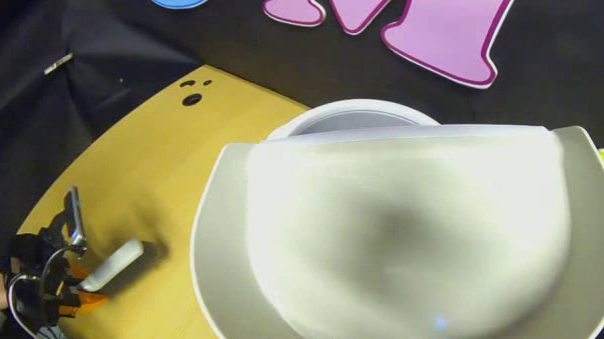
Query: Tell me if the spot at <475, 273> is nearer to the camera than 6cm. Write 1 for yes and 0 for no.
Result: 0
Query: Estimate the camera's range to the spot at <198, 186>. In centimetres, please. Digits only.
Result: 64
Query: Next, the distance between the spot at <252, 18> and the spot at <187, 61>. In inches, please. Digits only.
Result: 19
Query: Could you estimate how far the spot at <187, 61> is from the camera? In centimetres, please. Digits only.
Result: 91
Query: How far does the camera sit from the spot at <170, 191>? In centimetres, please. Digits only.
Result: 64
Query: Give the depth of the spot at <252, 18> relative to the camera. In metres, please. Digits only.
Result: 0.52
